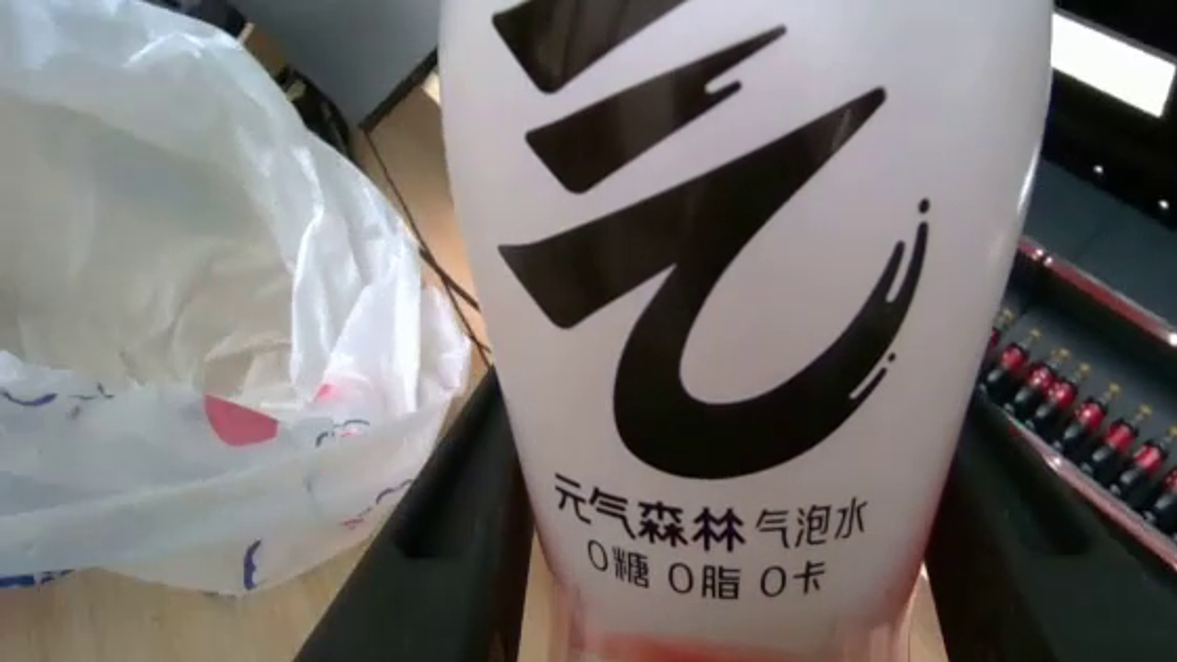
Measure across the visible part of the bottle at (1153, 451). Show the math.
True span ≈ 21.8 cm
Edges: (1120, 496), (1172, 427)
Apparent span = √((1172 - 1120)² + (496 - 427)²) = 86 px
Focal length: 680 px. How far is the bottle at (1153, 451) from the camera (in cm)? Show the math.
Distance from the camera = focal length × true span / apparent span = 680 × 21.8 / 86 = 172.4 cm
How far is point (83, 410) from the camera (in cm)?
16.9
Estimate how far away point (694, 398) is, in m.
0.068
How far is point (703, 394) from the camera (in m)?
0.068
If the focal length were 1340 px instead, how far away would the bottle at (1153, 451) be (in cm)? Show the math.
Distance from the camera = focal length × true span / apparent span = 1340 × 21.8 / 86 = 339.7 cm
